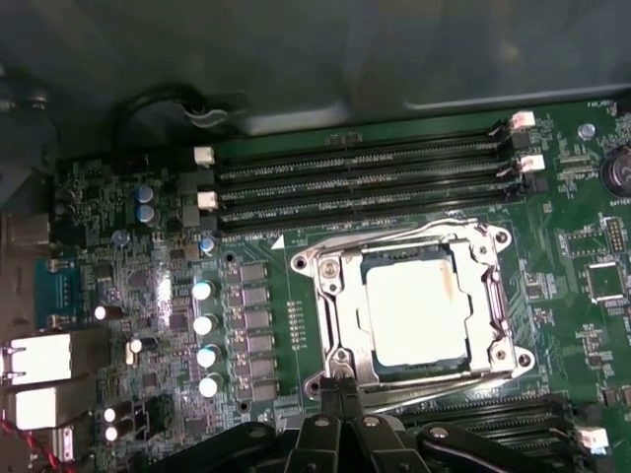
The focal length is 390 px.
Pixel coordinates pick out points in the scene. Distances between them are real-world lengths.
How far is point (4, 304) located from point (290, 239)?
11.7cm

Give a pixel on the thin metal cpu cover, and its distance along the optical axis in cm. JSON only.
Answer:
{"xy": [490, 297], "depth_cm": 17.2}

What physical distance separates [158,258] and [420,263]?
119mm

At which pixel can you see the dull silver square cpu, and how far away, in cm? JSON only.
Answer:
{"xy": [415, 311], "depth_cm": 16.9}

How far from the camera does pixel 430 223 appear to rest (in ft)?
0.593

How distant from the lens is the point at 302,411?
6.71 inches

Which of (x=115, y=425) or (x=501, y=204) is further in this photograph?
(x=501, y=204)

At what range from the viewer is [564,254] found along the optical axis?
0.181 m

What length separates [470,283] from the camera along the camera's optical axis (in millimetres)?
172

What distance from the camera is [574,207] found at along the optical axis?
184 millimetres

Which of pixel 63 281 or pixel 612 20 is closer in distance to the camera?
pixel 612 20

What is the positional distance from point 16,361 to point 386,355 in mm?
145

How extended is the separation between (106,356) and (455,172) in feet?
0.589

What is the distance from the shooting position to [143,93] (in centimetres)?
14.5

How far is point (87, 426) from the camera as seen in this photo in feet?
0.542

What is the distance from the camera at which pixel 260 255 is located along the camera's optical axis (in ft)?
0.592

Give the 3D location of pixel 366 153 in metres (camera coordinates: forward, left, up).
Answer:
(0.186, -0.024, 0.042)

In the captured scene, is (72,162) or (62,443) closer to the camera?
(62,443)

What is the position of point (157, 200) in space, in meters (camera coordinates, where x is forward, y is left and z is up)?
(0.183, 0.075, 0.019)
